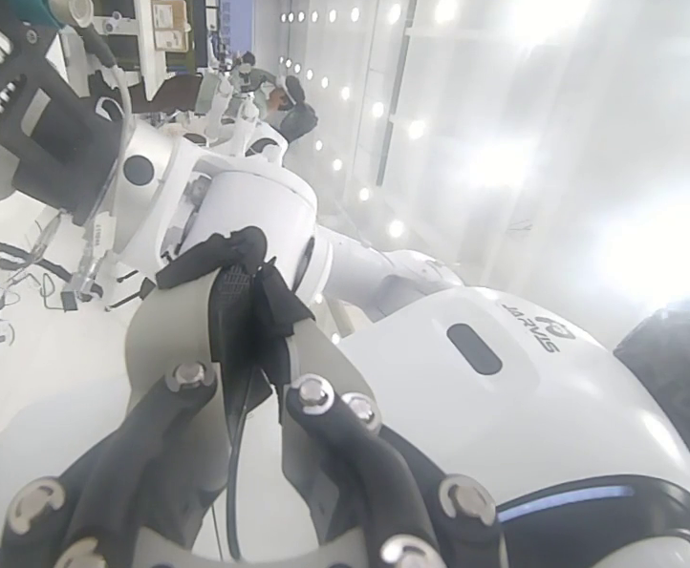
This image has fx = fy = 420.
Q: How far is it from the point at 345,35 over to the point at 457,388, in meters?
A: 6.959 meters
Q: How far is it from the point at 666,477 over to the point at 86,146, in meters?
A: 0.460 meters
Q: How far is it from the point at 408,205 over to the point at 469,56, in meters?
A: 1.705 meters
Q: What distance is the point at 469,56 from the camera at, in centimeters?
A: About 477.8 centimeters.
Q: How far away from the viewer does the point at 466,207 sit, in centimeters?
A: 490.9 centimeters or so.
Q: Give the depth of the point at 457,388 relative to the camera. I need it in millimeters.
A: Approximately 409 millimeters.
